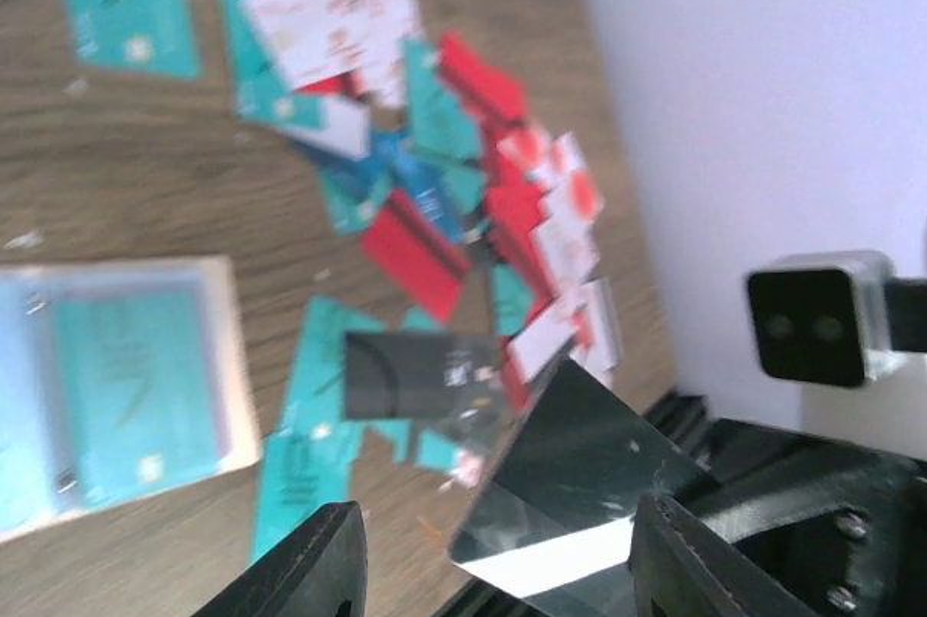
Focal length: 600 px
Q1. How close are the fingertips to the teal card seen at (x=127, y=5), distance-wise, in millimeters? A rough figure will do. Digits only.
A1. 320

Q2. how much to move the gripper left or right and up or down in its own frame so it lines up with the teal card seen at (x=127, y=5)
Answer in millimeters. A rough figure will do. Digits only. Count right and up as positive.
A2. (-178, 87)

